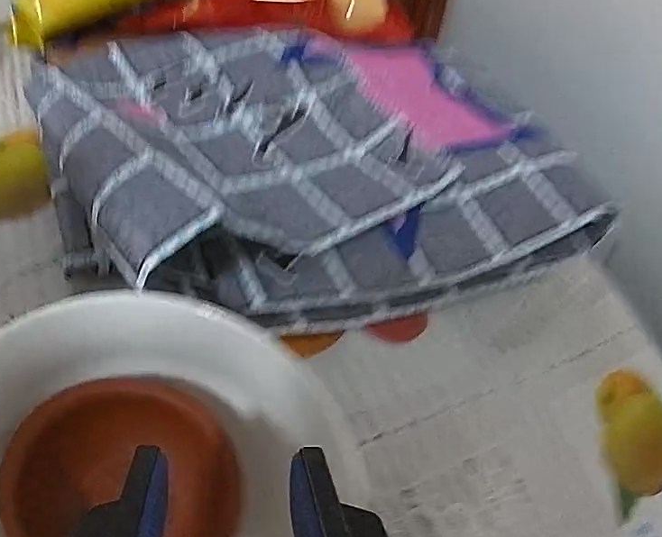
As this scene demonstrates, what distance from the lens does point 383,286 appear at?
234 millimetres

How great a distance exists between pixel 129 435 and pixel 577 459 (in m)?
0.185

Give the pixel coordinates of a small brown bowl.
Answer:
[119,476]

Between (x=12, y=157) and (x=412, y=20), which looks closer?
(x=12, y=157)

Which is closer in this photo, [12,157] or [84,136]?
[84,136]

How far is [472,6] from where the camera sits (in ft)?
1.645

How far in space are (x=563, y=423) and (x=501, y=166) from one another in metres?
0.130

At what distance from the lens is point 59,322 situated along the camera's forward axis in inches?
5.80

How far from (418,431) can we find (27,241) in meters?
0.194

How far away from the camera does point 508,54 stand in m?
0.483

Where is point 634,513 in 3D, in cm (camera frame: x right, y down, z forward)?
(14.1, 10.2, 20.5)

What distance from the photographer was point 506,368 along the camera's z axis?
0.240 metres

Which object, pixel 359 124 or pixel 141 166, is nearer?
pixel 141 166

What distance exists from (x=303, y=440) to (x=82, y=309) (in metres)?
0.074

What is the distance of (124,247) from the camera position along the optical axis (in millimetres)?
169

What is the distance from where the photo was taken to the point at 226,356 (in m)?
0.157

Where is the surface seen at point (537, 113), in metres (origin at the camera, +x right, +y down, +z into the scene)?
(0.192, -0.143, 0.474)

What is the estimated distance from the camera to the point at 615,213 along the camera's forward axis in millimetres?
260
